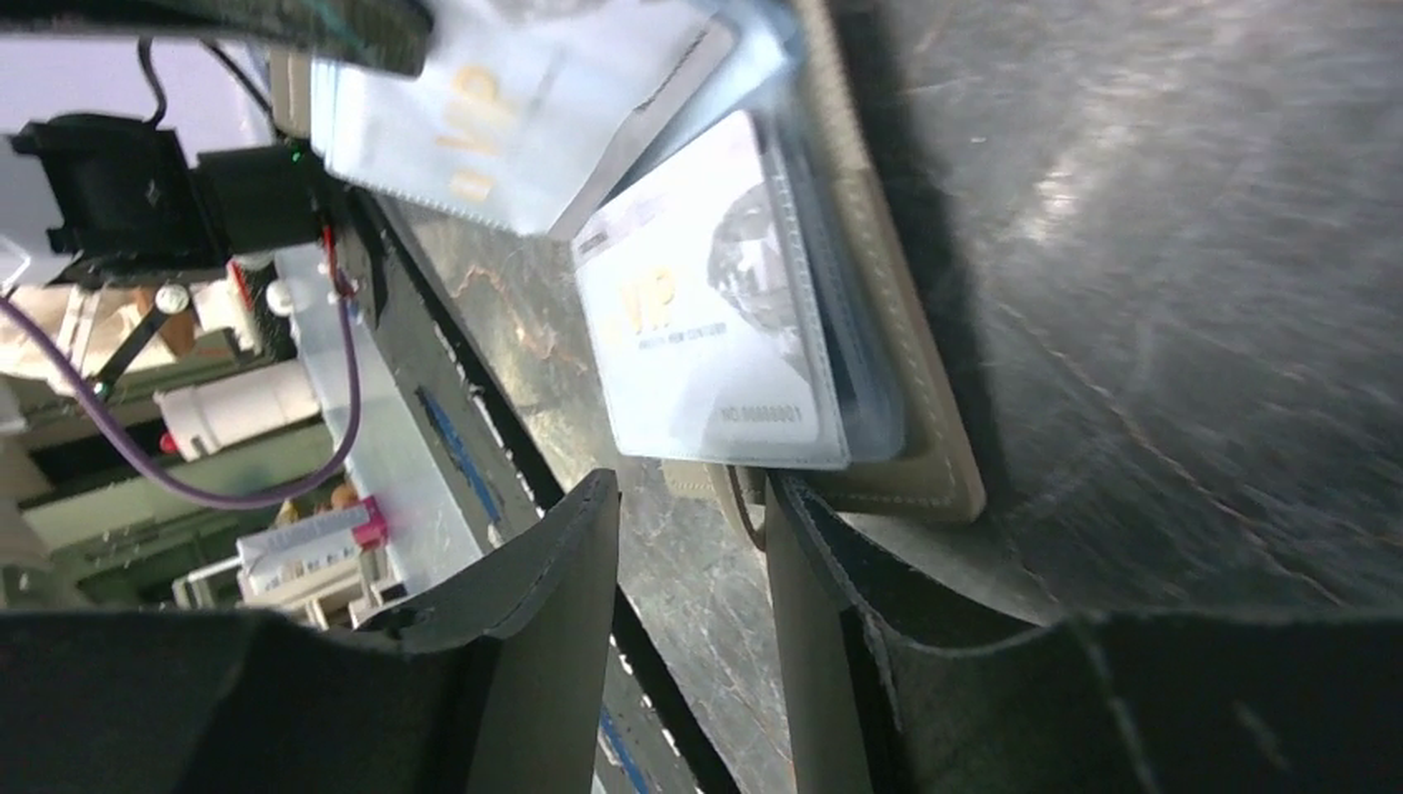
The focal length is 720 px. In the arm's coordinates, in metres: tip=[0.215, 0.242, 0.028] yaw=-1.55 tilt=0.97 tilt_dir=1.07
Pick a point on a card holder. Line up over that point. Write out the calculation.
Card holder: pixel (919, 487)
Going straight down, the gripper lands at: (711, 473)
Gap right in the image: about 0.043 m
Gap up in the image: about 0.015 m
Image right, in the arm's axes = (cos(yaw), sin(yaw)) = (cos(-1.55), sin(-1.55)) = (0.021, -1.000)
Image up, in the arm's axes = (-sin(yaw), cos(yaw)) = (1.000, 0.021)
Move = gap right * image right + gap up * image up = 0.043 * (0.021, -1.000) + 0.015 * (1.000, 0.021) = (0.016, -0.043) m
Goal = tip + move = (0.215, 0.242) + (0.016, -0.043) = (0.231, 0.199) m
Distance to move = sqrt(0.016^2 + (-0.043)^2) = 0.046 m
Lined up to begin with (within 0.02 m)? 0.046 >= 0.02, so no
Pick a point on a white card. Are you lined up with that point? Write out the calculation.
White card: pixel (689, 273)
Going straight down, the gripper lands at: (711, 473)
Gap right in the image: about -0.006 m
Gap up in the image: about 0.042 m
Image right, in the arm's axes = (cos(yaw), sin(yaw)) = (cos(-1.55), sin(-1.55)) = (0.021, -1.000)
Image up, in the arm's axes = (-sin(yaw), cos(yaw)) = (1.000, 0.021)
Move = gap right * image right + gap up * image up = -0.006 * (0.021, -1.000) + 0.042 * (1.000, 0.021) = (0.042, 0.007) m
Goal = tip + move = (0.215, 0.242) + (0.042, 0.007) = (0.257, 0.249) m
Distance to move = sqrt(0.042^2 + 0.007^2) = 0.043 m
Lined up (within 0.02 m)? 0.043 >= 0.02, so no
